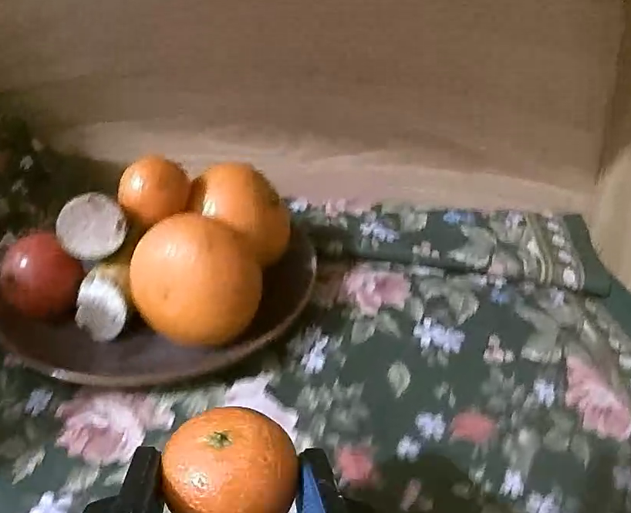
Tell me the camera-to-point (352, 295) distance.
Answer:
0.277 m
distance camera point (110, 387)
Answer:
0.205 m
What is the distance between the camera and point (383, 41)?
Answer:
0.319 m
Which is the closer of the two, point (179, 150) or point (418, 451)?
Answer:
point (418, 451)
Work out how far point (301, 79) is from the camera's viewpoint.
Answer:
0.337 m
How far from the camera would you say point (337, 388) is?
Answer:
0.218 m
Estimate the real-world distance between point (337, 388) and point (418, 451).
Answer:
0.049 m
